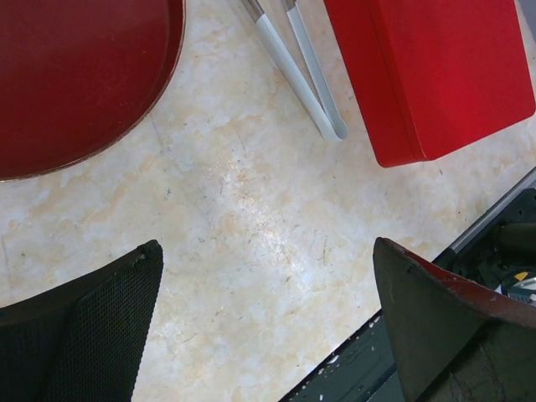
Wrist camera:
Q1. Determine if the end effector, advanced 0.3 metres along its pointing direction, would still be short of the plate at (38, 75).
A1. nope

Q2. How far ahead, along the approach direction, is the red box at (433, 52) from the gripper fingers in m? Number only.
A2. 0.271

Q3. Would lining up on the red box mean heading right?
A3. yep

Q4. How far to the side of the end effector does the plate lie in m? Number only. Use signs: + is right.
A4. -0.185

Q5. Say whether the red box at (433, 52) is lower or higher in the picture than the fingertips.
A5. higher

